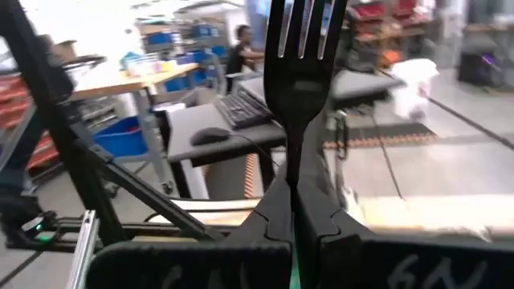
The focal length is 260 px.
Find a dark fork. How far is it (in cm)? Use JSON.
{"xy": [297, 73], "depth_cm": 10.2}
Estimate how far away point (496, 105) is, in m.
3.038
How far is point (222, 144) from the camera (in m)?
0.754
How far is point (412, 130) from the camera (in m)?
2.738
